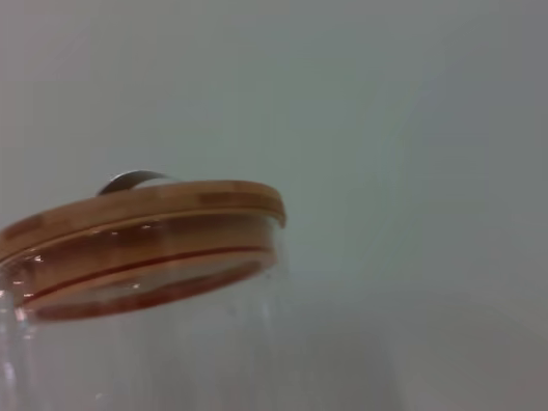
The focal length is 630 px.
A string stretched from the point at column 262, row 229 to the point at column 134, row 73 would measure 253 mm.
From where the picture was taken, the point at column 262, row 229 is about 307 mm away.
Seen from the camera, the point at column 189, row 372 lies at a depth of 410 mm.
The range from the camera to the point at column 134, row 73 is 505 mm.
From the point at column 439, row 105 to the point at column 280, row 163 it is 121 mm.
Between the point at column 439, row 105 and the point at column 243, row 228, the one closer to the camera is the point at column 243, row 228.
